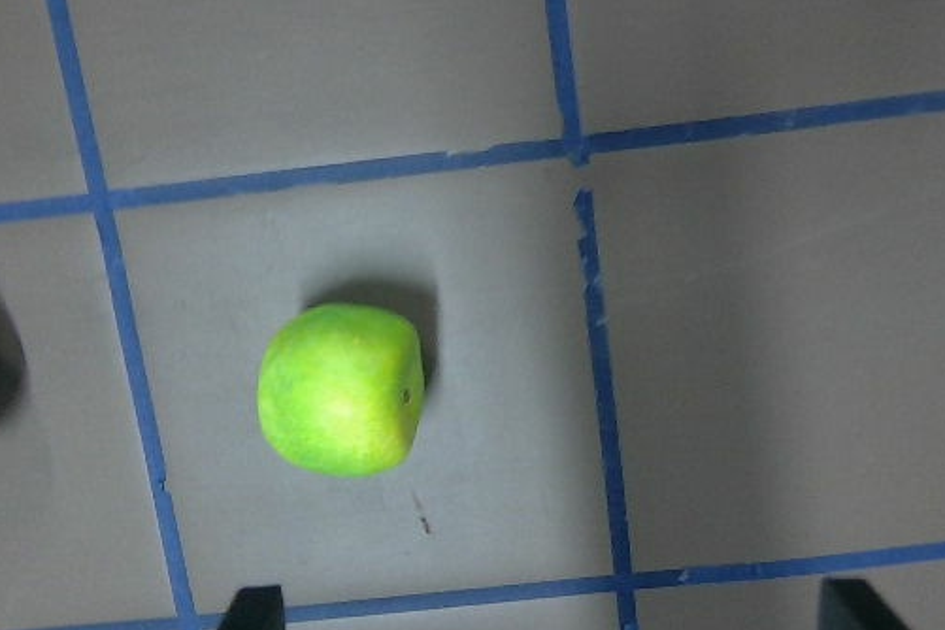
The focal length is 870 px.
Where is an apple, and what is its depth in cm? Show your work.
Position in the image: (342, 370)
Endpoints: (340, 304), (340, 476)
Size in the image = 476 − 304 = 172 px
Real size ≈ 7.8 cm
Depth = focal length × real size / size in the image = 870 × 7.8 / 172 = 39.5 cm
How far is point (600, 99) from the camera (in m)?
0.424
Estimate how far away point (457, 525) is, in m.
0.471
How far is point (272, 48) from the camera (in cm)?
42.2
